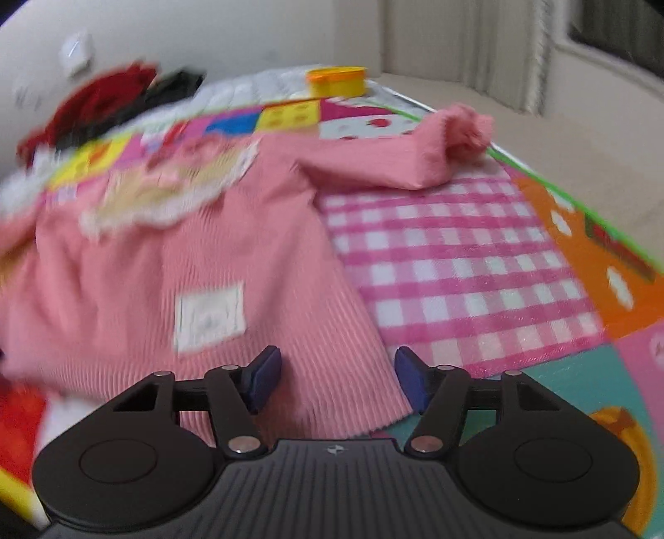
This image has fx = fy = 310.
- I need to know: is the point at column 289, row 419 nearer the camera than the point at column 355, row 157 is?
- Yes.
- Looking at this photo, is the point at column 306, row 191 or the point at column 164, row 94 farther from where the picture was taken? Use a full sentence.
- Of the point at column 306, row 191 and the point at column 164, row 94, the more distant from the viewpoint is the point at column 164, row 94.
- Compare the point at column 547, row 311 with the point at column 447, row 413: which one is closer to the camera? Use a full sentence.
- Of the point at column 547, row 311 and the point at column 447, row 413, the lower depth value goes to the point at column 447, row 413.
- How far away from the viewer does the point at column 178, row 192 sit (centimetres)? Use a full sentence.
- From the lens, the point at column 178, row 192 is about 26.4 cm away.
- So how far is the point at column 547, row 311 from the point at column 306, row 191 (centimetres)? Use a full sentence.
- The point at column 547, row 311 and the point at column 306, row 191 sit about 21.1 cm from each other.
- how far is it the point at column 178, row 192 to the point at column 164, row 94
In centimetres, please. Use a full sentence.
- Between the point at column 178, row 192 and the point at column 164, row 94, the distance is 82.3 cm.
